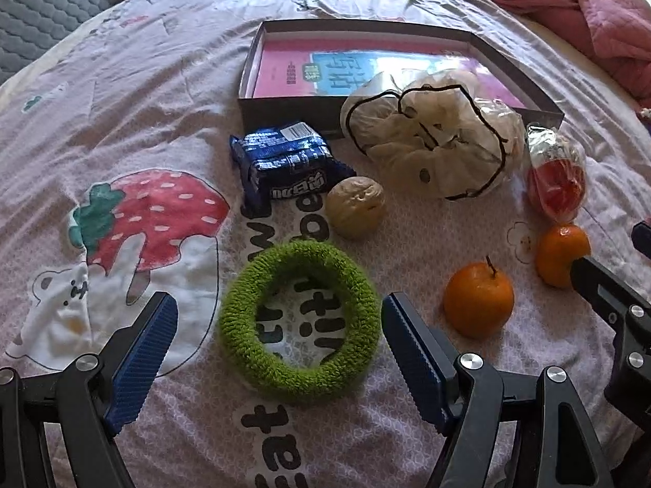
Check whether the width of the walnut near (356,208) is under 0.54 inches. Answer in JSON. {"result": false}
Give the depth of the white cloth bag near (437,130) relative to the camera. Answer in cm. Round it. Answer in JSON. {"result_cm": 18}
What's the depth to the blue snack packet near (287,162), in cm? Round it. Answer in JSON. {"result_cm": 18}
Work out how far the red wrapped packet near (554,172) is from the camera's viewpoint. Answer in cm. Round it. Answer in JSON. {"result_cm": 15}
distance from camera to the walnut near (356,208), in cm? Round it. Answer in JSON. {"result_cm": 16}
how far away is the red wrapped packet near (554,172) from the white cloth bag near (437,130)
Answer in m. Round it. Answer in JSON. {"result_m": 0.09}
